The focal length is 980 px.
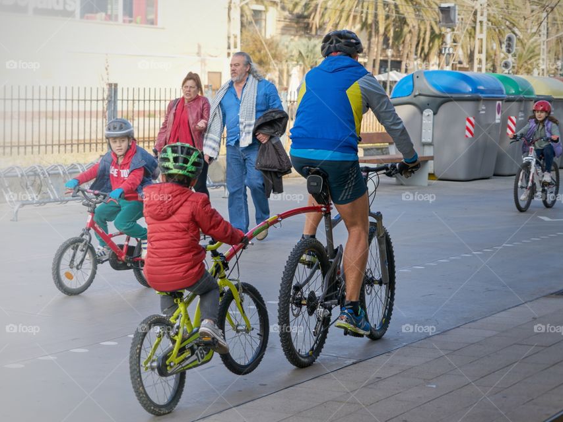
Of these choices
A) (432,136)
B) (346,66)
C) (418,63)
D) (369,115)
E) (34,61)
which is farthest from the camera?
(418,63)

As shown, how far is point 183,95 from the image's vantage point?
36.6 ft

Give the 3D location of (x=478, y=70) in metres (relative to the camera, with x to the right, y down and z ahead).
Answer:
(10.55, -7.53, 52.68)

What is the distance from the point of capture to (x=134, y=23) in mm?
48352

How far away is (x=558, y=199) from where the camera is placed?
54.6 feet

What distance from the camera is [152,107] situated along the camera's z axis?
42021mm

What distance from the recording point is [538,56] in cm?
5846

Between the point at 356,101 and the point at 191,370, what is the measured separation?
73.4 inches

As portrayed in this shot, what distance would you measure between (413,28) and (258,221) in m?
49.1

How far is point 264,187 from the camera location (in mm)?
9749

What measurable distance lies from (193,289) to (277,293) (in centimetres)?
299

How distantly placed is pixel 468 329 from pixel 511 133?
50.7ft

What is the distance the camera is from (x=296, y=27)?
67.2 m

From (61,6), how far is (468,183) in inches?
1159

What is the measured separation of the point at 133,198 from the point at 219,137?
110 inches

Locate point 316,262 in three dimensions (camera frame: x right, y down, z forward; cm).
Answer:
(21, 31, 590)

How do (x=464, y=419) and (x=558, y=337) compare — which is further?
(x=558, y=337)

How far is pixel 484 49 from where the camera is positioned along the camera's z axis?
3412 centimetres

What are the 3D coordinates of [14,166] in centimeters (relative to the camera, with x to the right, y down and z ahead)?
(-356, -60, 1313)

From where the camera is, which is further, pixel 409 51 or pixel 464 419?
pixel 409 51

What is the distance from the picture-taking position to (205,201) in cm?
511

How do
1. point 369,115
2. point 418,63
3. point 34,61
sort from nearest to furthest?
point 369,115, point 34,61, point 418,63

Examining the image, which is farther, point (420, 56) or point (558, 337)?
point (420, 56)
